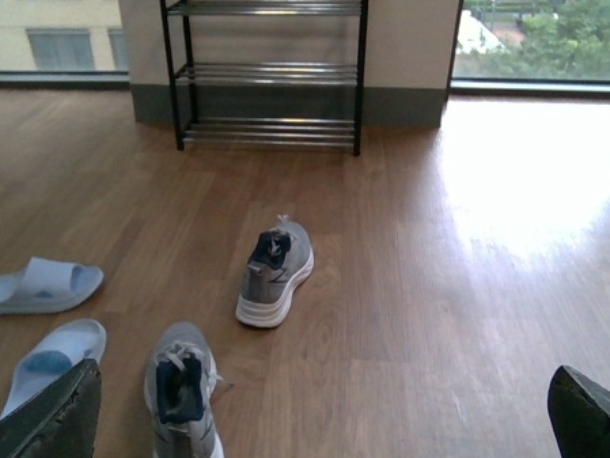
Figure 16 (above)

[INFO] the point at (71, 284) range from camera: 89.5 cm.
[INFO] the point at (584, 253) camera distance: 107.8 cm.
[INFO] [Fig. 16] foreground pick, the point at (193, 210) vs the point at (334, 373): The point at (334, 373).
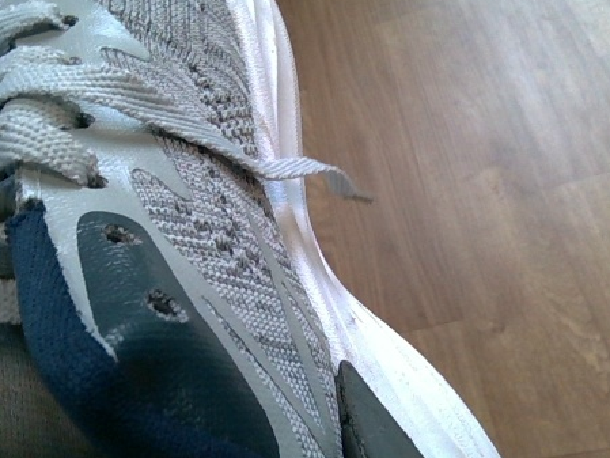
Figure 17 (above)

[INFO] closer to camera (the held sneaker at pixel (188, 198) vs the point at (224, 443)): The point at (224, 443).
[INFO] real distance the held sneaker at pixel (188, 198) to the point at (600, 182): 55.2 cm.
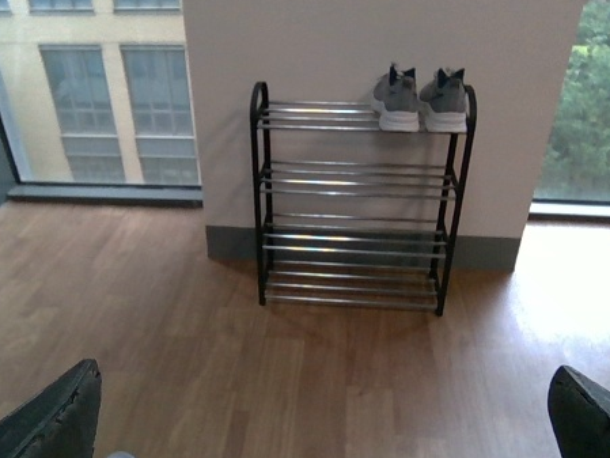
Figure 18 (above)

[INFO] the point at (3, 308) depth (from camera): 131.2 cm.
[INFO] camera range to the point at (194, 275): 147.0 cm.
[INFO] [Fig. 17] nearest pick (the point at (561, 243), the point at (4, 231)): The point at (4, 231).
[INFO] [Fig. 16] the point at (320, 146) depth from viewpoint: 155.7 cm.
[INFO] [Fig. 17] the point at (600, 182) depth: 54.3 cm.
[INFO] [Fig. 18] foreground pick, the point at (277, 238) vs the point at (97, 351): The point at (97, 351).
